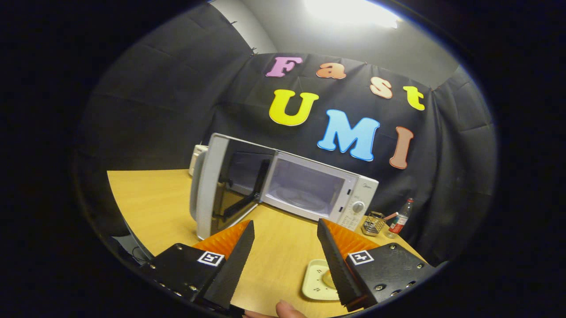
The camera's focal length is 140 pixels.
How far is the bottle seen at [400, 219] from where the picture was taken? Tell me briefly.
Depth: 41.1 cm.
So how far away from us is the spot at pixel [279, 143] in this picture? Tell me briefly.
Around 85.8 cm.
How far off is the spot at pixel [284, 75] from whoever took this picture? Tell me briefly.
It's 89.3 cm away.
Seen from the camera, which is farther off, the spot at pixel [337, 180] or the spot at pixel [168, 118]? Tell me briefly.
The spot at pixel [168, 118], it's more distant.
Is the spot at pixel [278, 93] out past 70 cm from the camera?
yep
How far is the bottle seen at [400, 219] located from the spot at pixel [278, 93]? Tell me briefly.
Somewhere around 108.0 cm.
